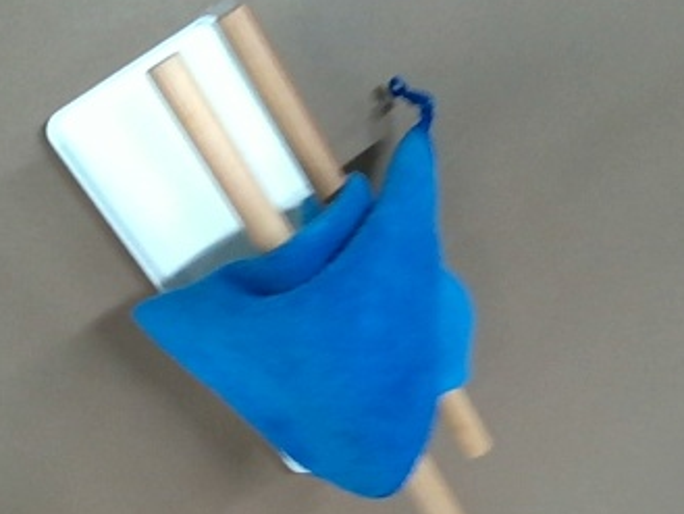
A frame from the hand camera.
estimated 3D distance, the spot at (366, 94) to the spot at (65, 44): 0.164 m.
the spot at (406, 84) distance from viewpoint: 0.472 m.
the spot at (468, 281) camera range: 0.505 m.
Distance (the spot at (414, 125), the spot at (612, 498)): 0.313 m.
